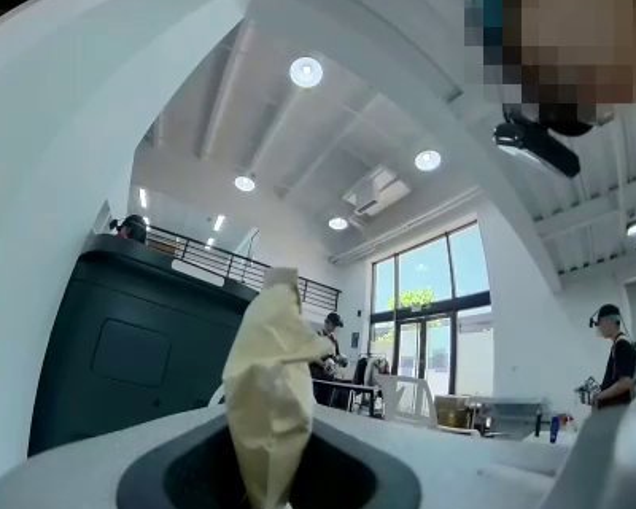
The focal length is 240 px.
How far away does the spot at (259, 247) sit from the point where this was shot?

~6.08 metres.

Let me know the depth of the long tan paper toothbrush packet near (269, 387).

~0.07 metres.

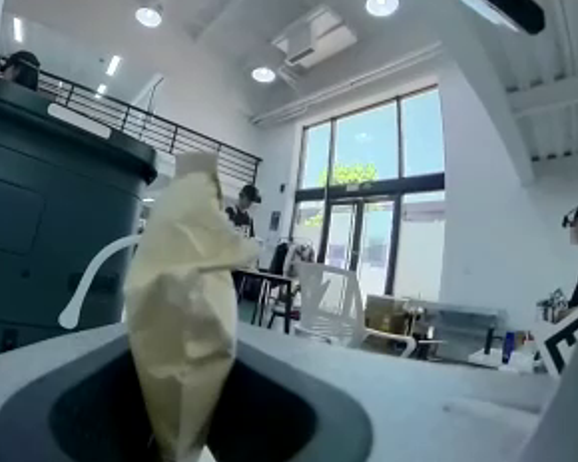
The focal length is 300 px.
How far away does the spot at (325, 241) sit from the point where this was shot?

~6.19 metres.

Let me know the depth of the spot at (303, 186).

~6.69 metres.

